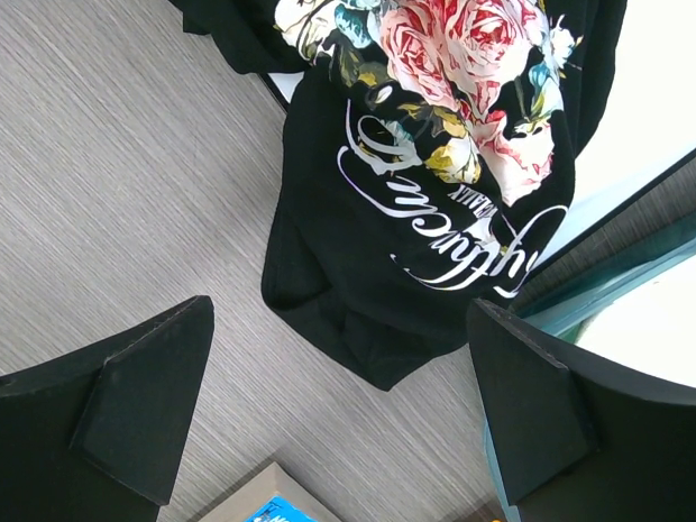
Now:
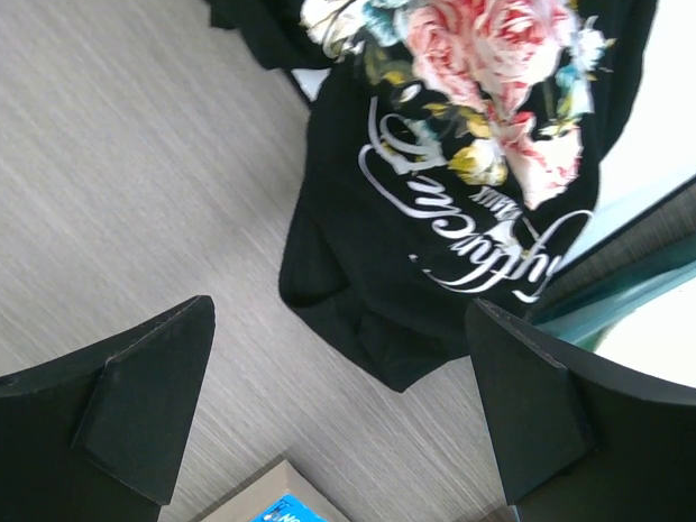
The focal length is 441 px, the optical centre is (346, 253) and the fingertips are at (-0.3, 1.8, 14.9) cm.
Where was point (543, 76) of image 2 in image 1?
[515, 75]
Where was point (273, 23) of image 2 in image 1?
[246, 27]
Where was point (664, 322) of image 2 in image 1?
[642, 313]
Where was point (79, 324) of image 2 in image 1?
[60, 333]
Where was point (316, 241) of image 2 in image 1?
[297, 244]
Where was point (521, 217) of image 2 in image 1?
[499, 214]
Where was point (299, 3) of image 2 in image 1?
[272, 7]
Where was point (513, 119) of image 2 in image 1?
[488, 118]
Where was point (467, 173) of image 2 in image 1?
[444, 172]
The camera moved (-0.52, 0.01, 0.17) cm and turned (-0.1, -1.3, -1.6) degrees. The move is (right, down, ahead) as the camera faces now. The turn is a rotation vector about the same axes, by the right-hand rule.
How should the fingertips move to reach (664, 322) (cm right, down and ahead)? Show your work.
Same point in image 1: (642, 313)
Lens distortion: small
Without the rotation = (642, 313) rotated by (0.1, 1.3, 1.6) degrees = (655, 322)
Shift in x = 655 - 664 = -9 px, too small to triangulate
Estimated depth ≈ 29.2 cm
Right of the camera ≈ 21.3 cm
Down from the camera ≈ 4.7 cm
From the fingertips = (right, down, depth) - fingertips = (21.3, 4.7, 29.2) - (-0.3, 1.8, 14.9) = (21.6, 2.9, 14.3) cm
Is that point where the fingertips would close? no
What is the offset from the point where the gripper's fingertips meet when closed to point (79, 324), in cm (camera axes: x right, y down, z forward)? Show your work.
Same point in image 1: (60, 333)
Lens distortion: small
Without the rotation = (60, 333) rotated by (0.1, 1.3, 1.6) degrees = (72, 323)
Shift in x = 72 - 79 = -7 px, too small to triangulate
Estimated depth ≈ 28.9 cm
Right of the camera ≈ -17.7 cm
Down from the camera ≈ 4.8 cm
From the fingertips = (right, down, depth) - fingertips = (-17.7, 4.8, 28.9) - (-0.3, 1.8, 14.9) = (-17.4, 3.0, 14.0) cm
Is that point where the fingertips would close? no
